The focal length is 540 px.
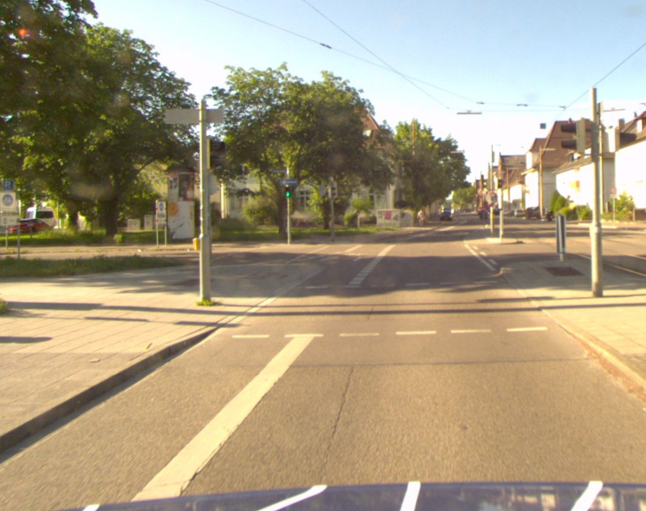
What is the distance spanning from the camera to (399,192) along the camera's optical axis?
57341mm

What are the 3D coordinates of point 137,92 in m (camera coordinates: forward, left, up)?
(34.14, 10.79, 9.88)

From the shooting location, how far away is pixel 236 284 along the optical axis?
13.0m

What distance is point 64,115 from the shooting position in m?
15.6

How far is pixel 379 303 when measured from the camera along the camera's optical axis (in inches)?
384

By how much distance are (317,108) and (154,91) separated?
10179 mm

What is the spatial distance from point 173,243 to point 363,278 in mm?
17990

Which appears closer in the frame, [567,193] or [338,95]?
[338,95]

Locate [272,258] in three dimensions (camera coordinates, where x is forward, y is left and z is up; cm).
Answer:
(1975, 163, -7)

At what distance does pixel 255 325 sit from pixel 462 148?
6110 cm

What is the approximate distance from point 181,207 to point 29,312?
68.6 feet

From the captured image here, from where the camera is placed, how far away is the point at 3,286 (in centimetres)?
1338

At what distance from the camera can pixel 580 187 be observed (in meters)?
68.0

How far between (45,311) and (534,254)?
13.8 m

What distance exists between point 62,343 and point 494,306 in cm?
622

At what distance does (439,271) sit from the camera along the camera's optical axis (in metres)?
13.7

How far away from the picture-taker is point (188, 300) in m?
10.7

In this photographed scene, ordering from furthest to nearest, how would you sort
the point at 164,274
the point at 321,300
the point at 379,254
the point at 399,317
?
the point at 379,254 → the point at 164,274 → the point at 321,300 → the point at 399,317

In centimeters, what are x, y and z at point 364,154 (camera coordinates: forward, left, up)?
(2969, -250, 564)

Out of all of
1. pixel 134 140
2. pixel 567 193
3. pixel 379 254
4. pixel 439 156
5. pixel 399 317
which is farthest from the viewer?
pixel 567 193

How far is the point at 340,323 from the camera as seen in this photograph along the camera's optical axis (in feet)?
27.1

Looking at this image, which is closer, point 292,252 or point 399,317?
point 399,317

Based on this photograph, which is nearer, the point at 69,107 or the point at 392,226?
the point at 69,107
